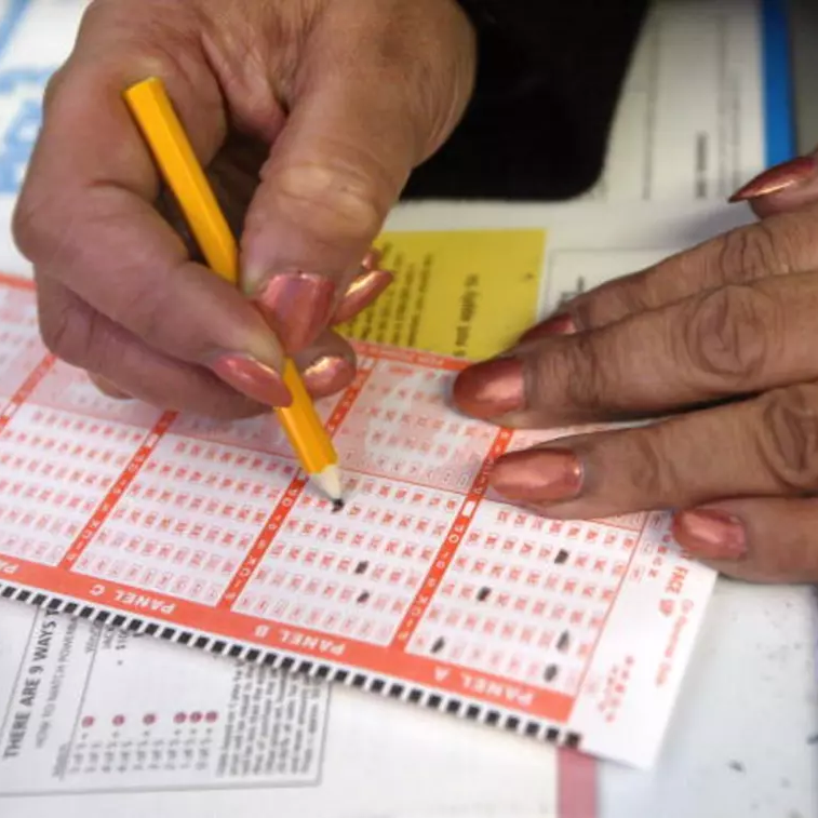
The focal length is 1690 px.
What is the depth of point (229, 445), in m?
0.320
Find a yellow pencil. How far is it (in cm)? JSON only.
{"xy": [228, 265], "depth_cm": 29.1}
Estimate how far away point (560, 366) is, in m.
0.310
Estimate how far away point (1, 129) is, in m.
0.408
